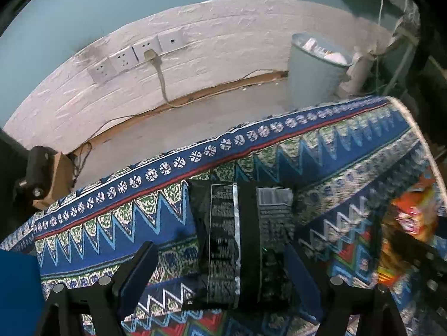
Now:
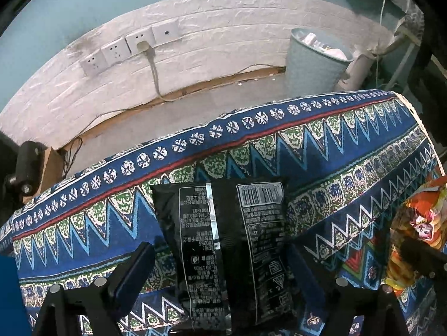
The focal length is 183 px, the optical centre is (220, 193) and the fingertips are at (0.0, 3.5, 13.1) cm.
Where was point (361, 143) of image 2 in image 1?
[353, 149]
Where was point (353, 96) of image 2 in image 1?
[346, 106]
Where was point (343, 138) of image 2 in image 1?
[335, 146]
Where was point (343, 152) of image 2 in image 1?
[336, 158]
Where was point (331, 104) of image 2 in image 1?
[325, 115]
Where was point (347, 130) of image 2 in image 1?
[339, 138]
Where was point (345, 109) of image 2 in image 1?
[337, 119]
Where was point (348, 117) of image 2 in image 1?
[340, 126]
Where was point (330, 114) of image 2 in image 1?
[323, 125]
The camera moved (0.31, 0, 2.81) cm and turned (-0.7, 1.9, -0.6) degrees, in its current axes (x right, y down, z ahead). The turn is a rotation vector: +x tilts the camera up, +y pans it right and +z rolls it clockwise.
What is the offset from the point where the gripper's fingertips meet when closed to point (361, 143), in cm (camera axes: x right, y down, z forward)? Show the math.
Same point in image 1: (353, 149)
Lens distortion: too large to triangulate
Depth ≈ 13.7 cm
Right of the camera ≈ 14.1 cm
Down from the camera ≈ -5.0 cm
Offset = (right, down, depth) - fingertips = (14.1, -5.0, 13.7) - (0.0, 3.5, 13.1) = (14.1, -8.5, 0.6) cm
Is that point where the fingertips would close? no
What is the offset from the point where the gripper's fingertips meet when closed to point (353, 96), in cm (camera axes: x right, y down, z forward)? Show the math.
Same point in image 1: (346, 106)
Lens distortion: too large to triangulate
Depth ≈ 14.2 cm
Right of the camera ≈ 15.0 cm
Down from the camera ≈ -10.9 cm
Offset = (right, down, depth) - fingertips = (15.0, -10.9, 14.2) - (0.0, 3.5, 13.1) = (15.0, -14.4, 1.1) cm
Is that point where the fingertips would close? no
